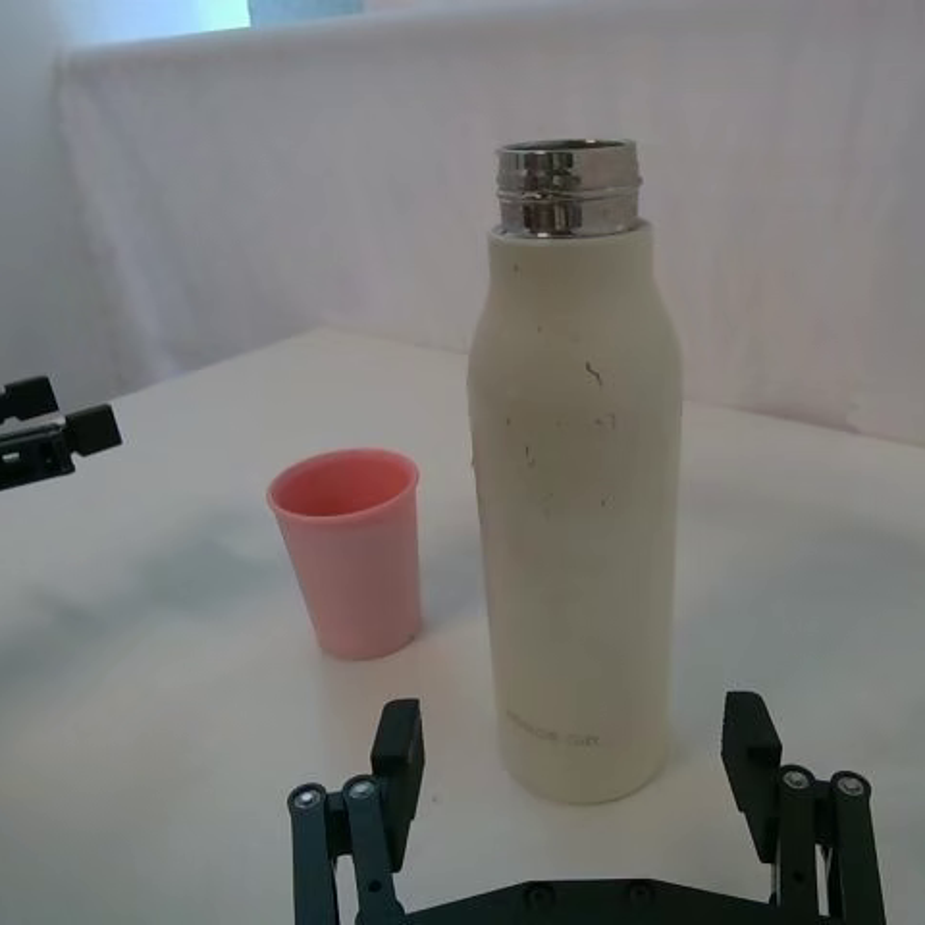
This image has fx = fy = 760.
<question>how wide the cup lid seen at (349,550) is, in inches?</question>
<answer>2.2 in.</answer>
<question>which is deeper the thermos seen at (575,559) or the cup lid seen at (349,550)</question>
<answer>The cup lid.</answer>
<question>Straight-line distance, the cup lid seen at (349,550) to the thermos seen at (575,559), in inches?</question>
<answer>5.2 in.</answer>
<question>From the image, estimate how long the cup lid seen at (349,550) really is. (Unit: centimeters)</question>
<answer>10.1 cm.</answer>
